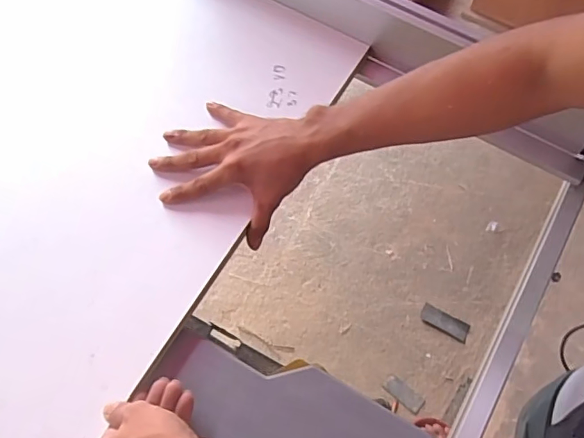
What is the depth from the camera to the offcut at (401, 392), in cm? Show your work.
Opposite edges: (386, 379), (422, 408)
Actual span across the view: about 12.4 cm
Apparent span = sqrt((422 - 386)^2 + (408 - 379)^2) = 46 px
Focal length: about 500 px
Depth = focal length * actual span / apparent span = 500 * 12.4 / 46 = 134.8 cm
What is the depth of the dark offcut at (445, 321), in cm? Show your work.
Opposite edges: (421, 310), (468, 335)
Actual span across the view: about 14.9 cm
Apparent span = sqrt((468 - 421)^2 + (335 - 310)^2) = 53 px
Depth = focal length * actual span / apparent span = 500 * 14.9 / 53 = 140.6 cm
